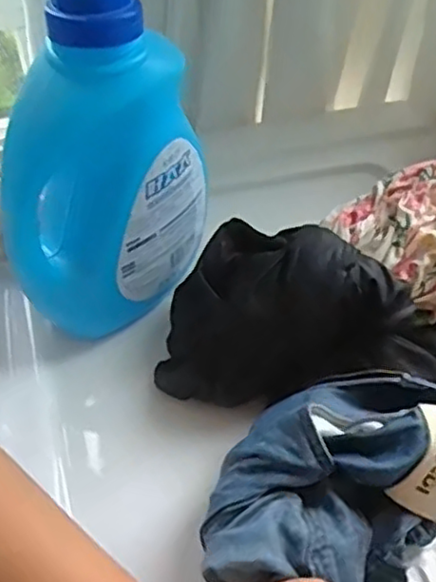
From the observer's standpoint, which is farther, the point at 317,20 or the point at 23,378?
the point at 317,20

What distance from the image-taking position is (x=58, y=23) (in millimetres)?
411

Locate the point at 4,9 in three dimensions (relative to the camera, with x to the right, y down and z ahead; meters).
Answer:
(-0.300, -0.394, 0.942)

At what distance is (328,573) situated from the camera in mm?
395

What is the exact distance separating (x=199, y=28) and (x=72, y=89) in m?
0.266

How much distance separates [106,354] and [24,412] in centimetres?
8.9

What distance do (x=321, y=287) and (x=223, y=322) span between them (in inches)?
3.08

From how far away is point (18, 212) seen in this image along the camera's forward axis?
1.619ft

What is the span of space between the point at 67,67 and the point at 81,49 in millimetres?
14

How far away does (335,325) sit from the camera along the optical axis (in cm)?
48.3

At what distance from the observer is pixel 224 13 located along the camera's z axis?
25.22 inches

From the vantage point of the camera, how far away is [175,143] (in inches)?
19.21

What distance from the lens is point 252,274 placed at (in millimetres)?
508

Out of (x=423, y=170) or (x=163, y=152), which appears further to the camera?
(x=423, y=170)

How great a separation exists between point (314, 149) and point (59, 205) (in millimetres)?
355

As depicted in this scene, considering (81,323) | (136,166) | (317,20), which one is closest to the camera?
(136,166)

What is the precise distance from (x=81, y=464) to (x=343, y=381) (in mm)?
250

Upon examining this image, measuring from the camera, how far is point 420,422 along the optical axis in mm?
438

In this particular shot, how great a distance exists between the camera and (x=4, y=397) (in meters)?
0.582

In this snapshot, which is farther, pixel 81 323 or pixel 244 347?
pixel 81 323

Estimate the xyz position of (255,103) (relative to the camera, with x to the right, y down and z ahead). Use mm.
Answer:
(42, -210, 749)

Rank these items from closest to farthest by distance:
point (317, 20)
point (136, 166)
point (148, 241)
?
point (136, 166) → point (148, 241) → point (317, 20)

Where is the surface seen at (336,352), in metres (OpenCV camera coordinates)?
(0.090, 0.046, 0.508)
